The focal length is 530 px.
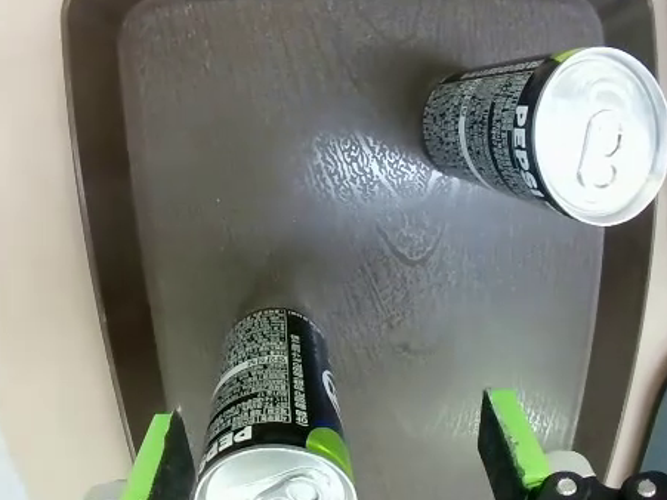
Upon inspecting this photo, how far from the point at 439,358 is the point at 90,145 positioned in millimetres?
206

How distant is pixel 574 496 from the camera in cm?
8.6

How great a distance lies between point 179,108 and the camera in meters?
0.230

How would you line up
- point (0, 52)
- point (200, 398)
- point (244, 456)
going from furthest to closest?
point (200, 398) → point (0, 52) → point (244, 456)

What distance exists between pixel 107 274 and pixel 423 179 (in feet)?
0.510

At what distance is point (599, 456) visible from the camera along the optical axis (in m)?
0.304

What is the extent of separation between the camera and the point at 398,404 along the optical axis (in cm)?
28.7

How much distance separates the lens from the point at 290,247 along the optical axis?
25.4cm

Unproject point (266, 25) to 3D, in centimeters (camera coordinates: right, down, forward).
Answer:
(-2.9, -10.1, 22.6)

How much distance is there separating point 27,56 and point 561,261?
0.965 ft

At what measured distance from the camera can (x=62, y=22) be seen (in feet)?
0.629

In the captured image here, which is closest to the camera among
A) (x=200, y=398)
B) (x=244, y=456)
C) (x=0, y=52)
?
(x=244, y=456)

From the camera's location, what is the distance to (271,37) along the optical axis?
227 mm

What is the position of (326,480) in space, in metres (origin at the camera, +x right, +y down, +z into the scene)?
(-0.002, 0.072, 0.156)

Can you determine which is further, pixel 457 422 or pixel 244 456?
pixel 457 422

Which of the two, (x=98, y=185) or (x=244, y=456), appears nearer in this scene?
(x=244, y=456)

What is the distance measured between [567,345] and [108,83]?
11.14 inches

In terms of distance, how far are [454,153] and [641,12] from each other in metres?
0.144

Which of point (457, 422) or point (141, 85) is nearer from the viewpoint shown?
point (141, 85)

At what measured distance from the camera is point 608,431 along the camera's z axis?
29.7 cm

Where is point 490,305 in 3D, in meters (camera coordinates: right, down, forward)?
(0.085, 0.029, 0.278)

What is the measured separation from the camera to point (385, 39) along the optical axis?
0.234m

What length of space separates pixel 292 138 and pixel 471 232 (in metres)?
0.101
